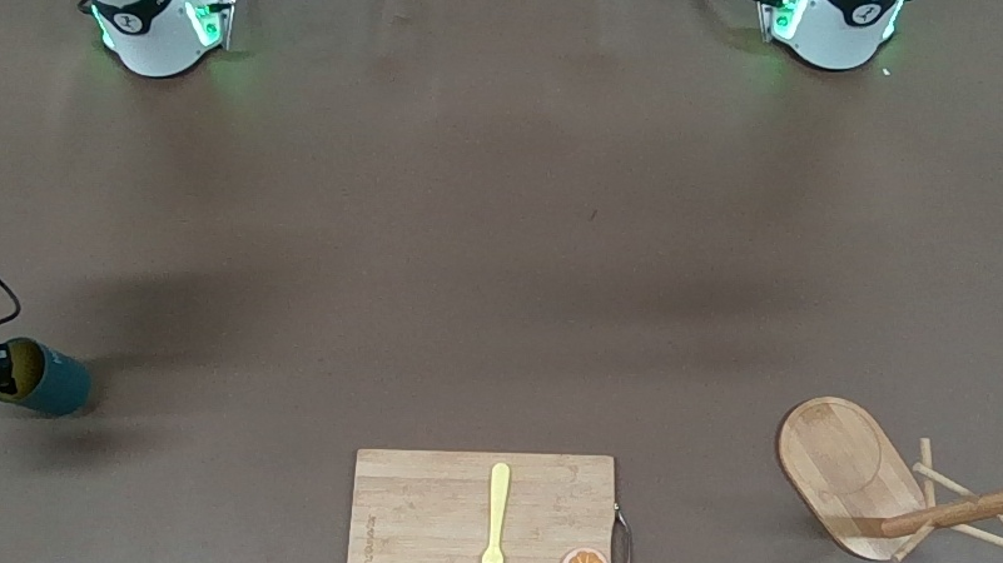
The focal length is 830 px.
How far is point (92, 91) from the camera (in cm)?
128.6
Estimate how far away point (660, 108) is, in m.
1.26
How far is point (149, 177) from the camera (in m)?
1.23
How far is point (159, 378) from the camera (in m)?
1.12
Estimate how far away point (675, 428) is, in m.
1.08
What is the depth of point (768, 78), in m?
1.28
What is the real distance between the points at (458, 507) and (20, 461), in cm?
57.9
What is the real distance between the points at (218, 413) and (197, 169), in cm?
38.3
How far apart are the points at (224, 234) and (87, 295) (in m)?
0.21
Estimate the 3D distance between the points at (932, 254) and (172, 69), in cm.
116.4
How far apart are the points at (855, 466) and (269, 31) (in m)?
1.08
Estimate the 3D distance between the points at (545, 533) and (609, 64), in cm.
72.3
